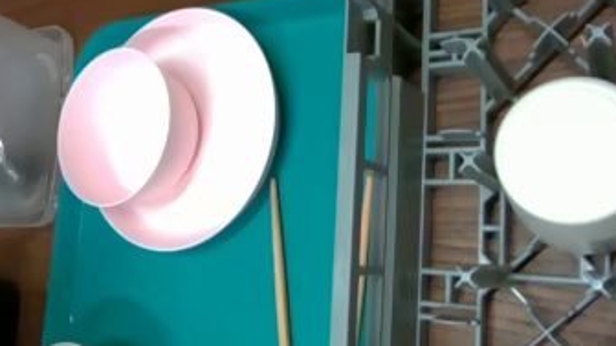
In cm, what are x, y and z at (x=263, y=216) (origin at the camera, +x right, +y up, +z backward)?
(-3.2, -3.1, -42.0)

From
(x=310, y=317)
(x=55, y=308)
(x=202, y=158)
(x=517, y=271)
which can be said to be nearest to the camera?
(x=517, y=271)

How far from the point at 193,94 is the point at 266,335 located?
0.623 ft

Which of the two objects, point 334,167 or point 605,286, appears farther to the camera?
point 334,167

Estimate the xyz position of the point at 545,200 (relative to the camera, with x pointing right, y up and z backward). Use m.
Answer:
(0.089, -0.010, -0.224)

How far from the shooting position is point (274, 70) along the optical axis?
0.434m

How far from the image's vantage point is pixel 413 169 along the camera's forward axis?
340 mm

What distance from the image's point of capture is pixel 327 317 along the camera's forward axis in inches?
15.13

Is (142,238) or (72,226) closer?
(142,238)

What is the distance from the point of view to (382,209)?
1.018 ft

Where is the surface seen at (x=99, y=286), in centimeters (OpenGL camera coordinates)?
(-17.3, -9.5, -49.0)

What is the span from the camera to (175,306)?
1.470 ft

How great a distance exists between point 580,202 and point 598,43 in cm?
7.2

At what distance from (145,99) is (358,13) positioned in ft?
0.743

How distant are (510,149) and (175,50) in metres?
0.315

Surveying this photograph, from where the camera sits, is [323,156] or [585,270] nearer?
[585,270]

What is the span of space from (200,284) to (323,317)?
0.105m

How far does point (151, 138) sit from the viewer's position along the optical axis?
0.470 meters

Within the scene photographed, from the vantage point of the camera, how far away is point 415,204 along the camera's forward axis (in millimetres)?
341

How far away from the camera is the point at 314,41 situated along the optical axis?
16.56 inches

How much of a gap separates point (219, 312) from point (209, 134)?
131mm

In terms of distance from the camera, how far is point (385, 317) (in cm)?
30.9

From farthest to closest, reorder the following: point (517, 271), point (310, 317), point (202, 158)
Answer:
1. point (202, 158)
2. point (310, 317)
3. point (517, 271)
